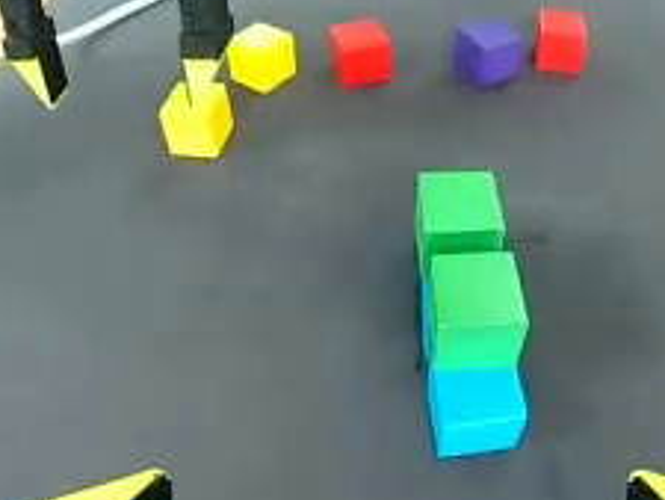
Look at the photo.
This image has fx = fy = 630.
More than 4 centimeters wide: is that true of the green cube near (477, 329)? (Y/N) N.
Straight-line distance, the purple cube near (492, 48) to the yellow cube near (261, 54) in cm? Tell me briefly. ~13.8 centimeters
